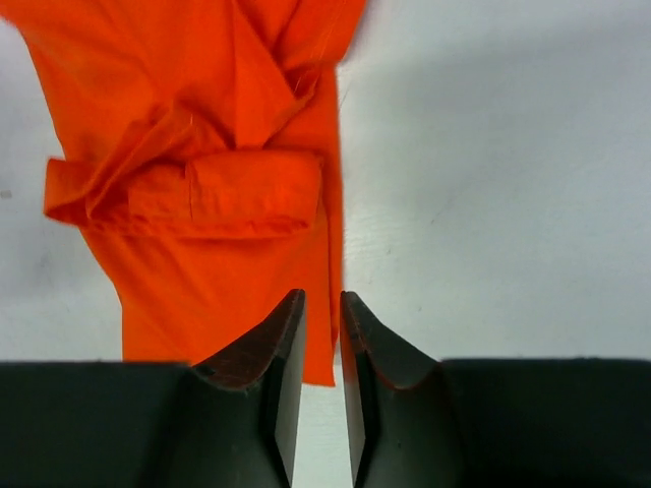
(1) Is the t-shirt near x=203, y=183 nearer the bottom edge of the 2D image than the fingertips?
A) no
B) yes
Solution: A
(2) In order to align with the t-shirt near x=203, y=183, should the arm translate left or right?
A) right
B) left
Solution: B
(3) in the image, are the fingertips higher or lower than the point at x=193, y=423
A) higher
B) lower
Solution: A
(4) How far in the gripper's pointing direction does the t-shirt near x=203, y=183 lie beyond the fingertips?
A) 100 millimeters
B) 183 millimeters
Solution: A
